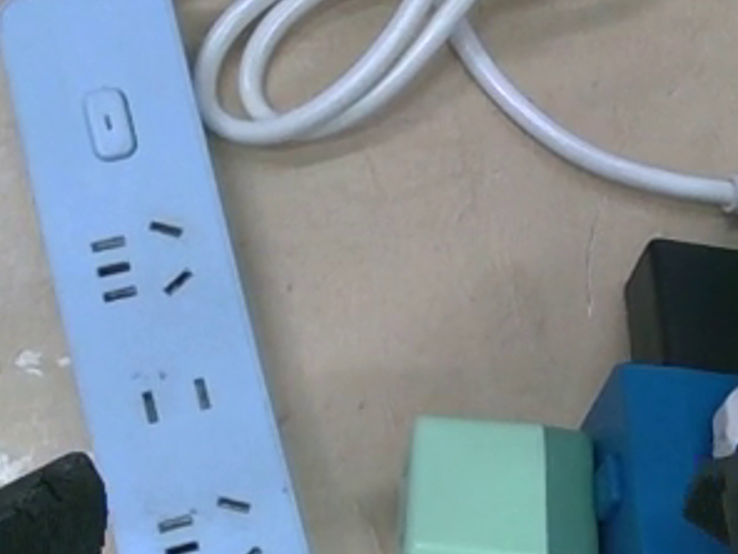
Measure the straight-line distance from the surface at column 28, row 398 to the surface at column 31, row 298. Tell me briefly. About 26 millimeters apart.
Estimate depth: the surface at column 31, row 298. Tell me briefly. Close to 295 millimeters.
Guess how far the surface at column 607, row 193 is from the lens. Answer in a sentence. That's 314 millimeters.
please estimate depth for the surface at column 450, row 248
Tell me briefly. Maybe 307 millimeters.
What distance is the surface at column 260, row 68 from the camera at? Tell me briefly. About 302 millimeters.
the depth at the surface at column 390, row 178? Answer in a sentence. That's 308 millimeters.
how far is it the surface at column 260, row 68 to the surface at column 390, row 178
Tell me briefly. Roughly 47 millimeters.
